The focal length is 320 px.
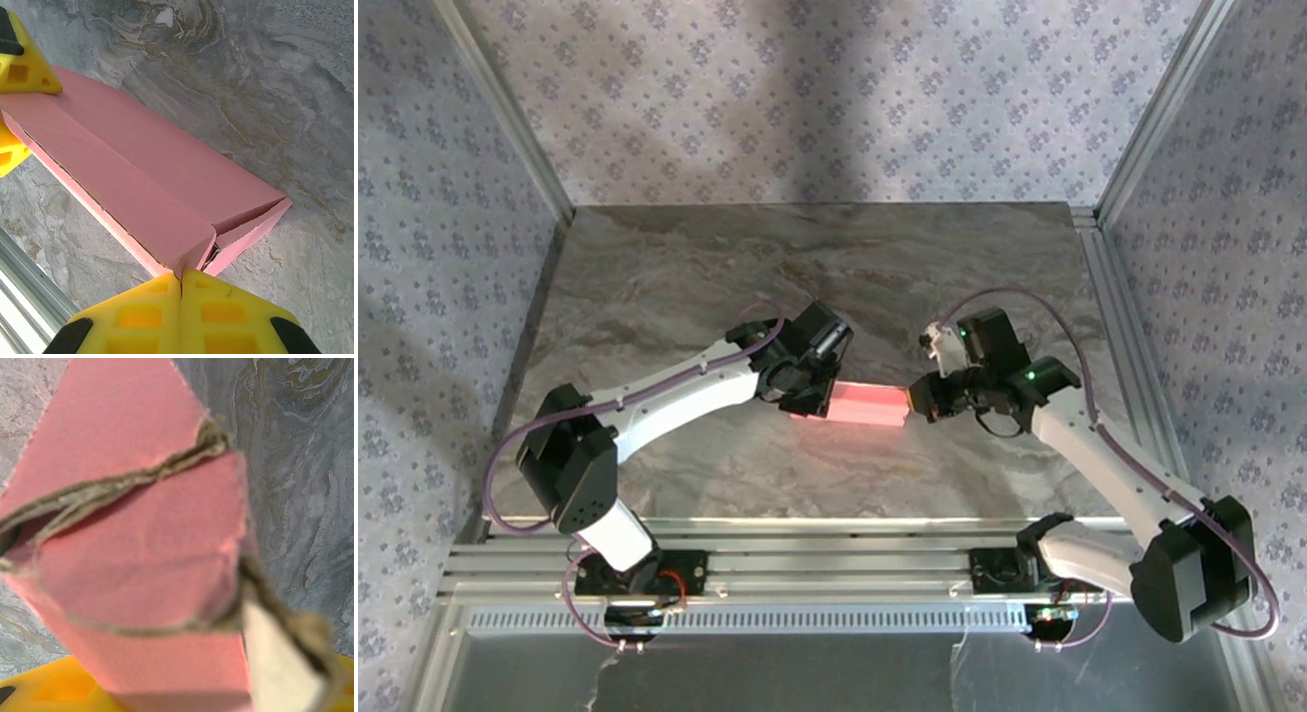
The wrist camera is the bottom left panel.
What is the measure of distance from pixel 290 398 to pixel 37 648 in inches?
9.09

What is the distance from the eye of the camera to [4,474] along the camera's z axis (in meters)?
0.155

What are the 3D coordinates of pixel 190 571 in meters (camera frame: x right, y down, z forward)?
(0.002, 0.005, 0.046)

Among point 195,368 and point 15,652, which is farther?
point 15,652

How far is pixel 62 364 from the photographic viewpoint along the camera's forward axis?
0.444 feet

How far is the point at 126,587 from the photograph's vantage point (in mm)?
46

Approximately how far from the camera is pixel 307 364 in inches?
6.55

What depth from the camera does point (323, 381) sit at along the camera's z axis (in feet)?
0.575

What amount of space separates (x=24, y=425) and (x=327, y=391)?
0.163 meters

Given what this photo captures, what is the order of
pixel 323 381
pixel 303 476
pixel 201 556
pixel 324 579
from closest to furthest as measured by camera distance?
pixel 201 556 < pixel 323 381 < pixel 303 476 < pixel 324 579

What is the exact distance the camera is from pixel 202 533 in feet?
0.157

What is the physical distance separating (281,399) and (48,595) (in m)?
0.172

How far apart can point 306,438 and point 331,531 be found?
0.097 m

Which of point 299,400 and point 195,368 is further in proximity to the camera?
point 299,400

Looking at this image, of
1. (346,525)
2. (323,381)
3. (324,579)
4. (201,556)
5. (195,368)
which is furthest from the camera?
(324,579)

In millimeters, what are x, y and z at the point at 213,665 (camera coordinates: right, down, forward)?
(6, 22, 54)

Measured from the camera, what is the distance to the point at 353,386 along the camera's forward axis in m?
0.183

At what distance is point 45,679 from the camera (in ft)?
0.227

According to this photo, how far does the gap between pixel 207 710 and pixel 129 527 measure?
40 mm

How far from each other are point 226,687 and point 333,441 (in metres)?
0.193

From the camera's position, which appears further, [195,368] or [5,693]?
[195,368]

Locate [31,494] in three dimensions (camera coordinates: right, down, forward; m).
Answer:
(-0.023, -0.006, 0.051)

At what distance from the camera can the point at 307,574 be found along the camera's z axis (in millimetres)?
279
